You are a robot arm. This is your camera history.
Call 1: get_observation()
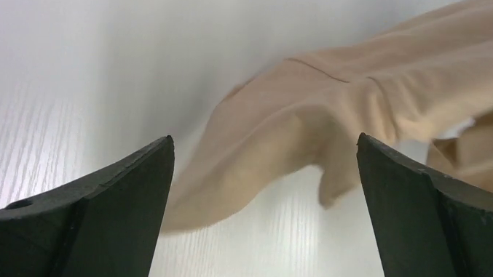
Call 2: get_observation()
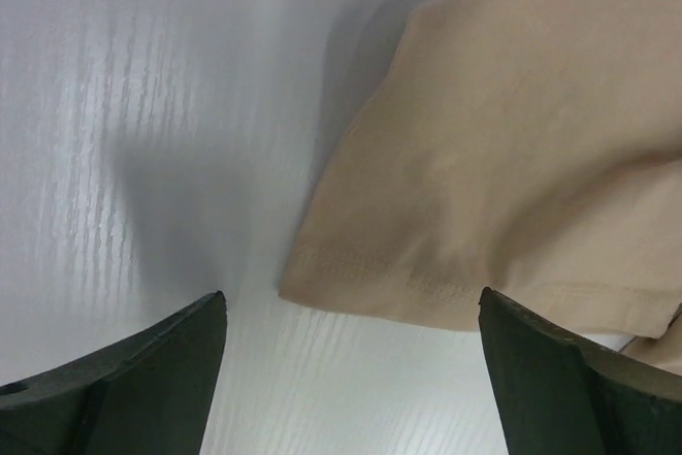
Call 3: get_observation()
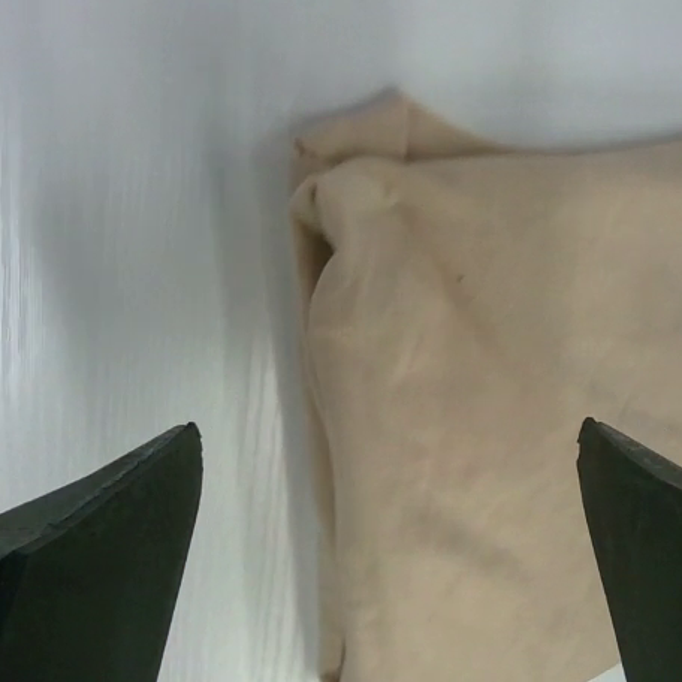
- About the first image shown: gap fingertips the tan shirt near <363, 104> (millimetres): 97
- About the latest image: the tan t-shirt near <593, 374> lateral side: right
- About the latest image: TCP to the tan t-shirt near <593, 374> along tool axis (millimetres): 80
